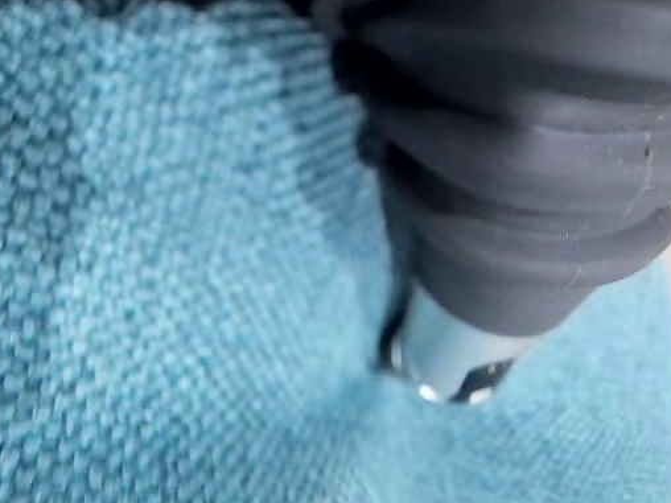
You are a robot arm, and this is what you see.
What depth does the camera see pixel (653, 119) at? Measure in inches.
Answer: 2.5 inches
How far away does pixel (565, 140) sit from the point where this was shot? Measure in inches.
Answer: 2.5 inches
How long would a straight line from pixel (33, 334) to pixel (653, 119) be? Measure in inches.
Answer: 4.1 inches
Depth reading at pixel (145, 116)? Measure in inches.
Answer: 2.9 inches
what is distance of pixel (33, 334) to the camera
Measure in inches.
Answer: 2.7 inches
